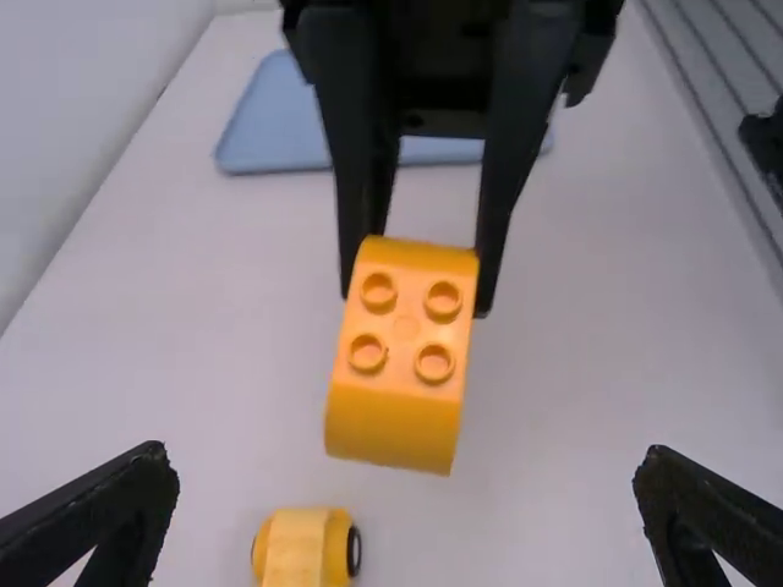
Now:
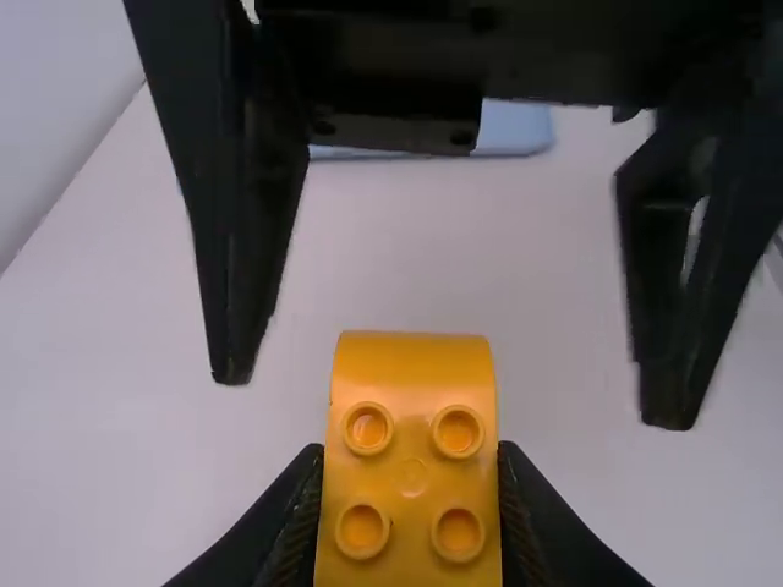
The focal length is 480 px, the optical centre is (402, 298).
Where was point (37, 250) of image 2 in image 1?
[70, 256]
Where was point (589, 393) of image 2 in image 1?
[591, 385]
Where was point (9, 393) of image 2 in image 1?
[51, 390]
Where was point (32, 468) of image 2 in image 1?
[76, 459]
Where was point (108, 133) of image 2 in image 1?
[131, 142]
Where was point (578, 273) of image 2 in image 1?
[582, 270]
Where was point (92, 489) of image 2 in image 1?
hidden
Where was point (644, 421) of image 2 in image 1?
moved
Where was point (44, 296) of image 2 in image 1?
[79, 299]
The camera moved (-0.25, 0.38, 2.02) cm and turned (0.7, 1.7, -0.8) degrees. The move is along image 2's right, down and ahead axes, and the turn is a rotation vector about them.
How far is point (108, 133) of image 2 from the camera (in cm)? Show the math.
Match in image 1: (131, 142)
Lens distortion: small
With the camera's turn undone = (131, 142) rotated by (-0.7, -1.7, 0.8) degrees = (115, 142)
Disparity in y = 142 - 133 = 9 px, too small to triangulate
Estimated depth ≈ 57.7 cm
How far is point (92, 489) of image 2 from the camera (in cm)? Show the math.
Match in image 1: hidden, so can't triangulate
Estimated depth ≈ 31.1 cm
